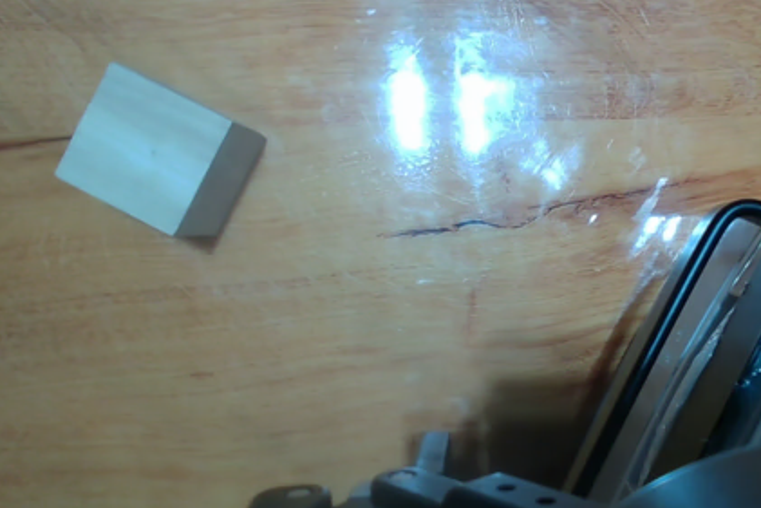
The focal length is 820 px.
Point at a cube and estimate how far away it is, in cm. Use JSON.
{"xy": [158, 156], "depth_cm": 36.7}
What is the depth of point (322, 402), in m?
0.429
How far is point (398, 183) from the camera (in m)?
0.425
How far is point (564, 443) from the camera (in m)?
0.430
